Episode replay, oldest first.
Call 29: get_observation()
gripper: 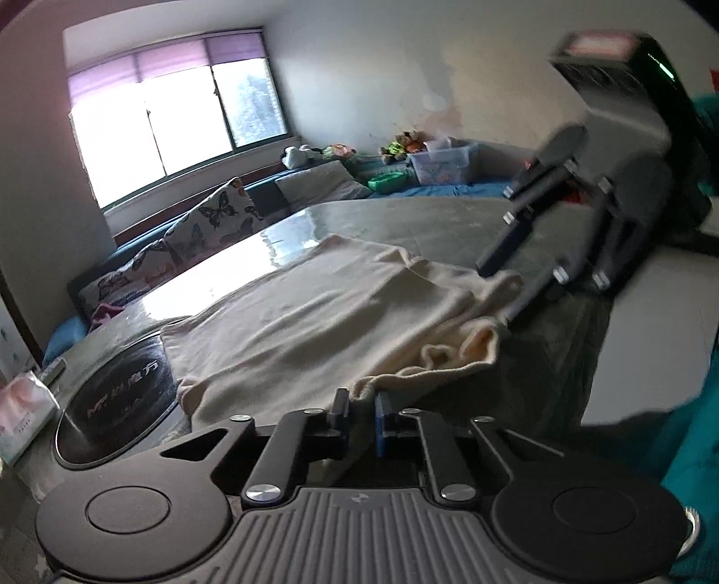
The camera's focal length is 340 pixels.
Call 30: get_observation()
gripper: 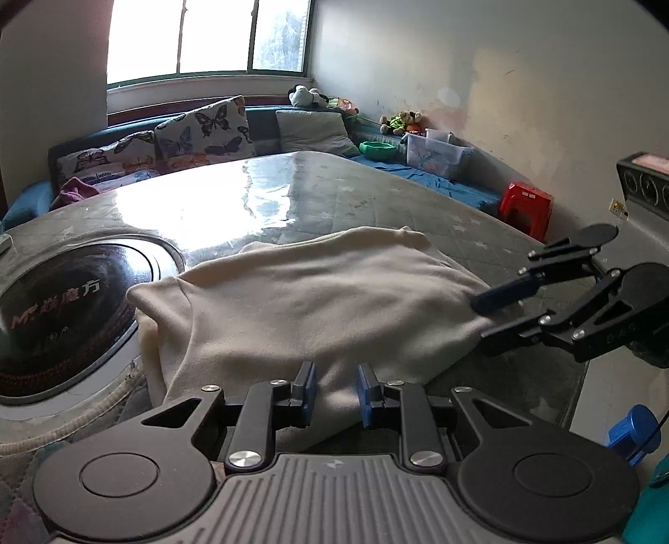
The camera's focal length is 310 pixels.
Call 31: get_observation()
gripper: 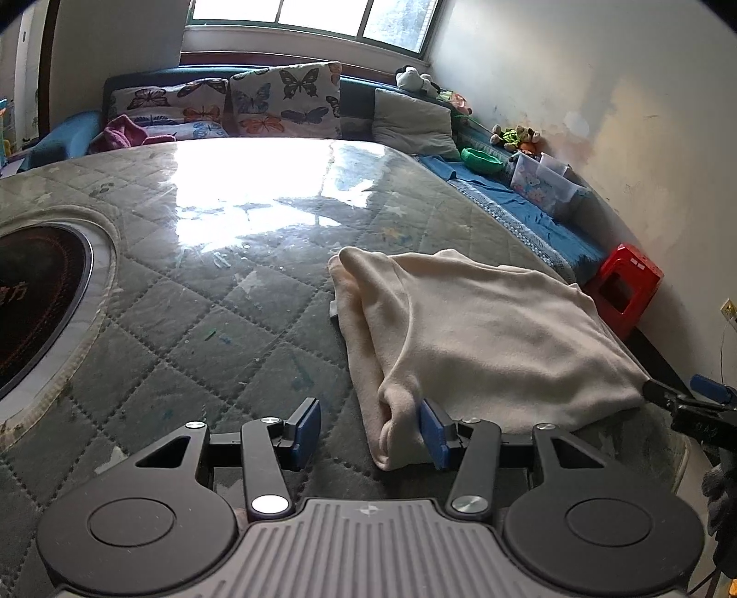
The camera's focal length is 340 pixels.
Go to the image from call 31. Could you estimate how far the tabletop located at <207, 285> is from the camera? 0.7 ft
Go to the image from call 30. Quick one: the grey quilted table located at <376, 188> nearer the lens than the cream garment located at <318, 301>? No
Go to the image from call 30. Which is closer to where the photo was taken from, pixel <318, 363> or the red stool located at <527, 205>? Pixel <318, 363>
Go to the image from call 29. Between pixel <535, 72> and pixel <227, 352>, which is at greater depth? Pixel <535, 72>
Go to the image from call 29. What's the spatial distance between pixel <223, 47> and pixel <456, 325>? 11.4 ft
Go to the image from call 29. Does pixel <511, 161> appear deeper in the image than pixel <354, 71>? No
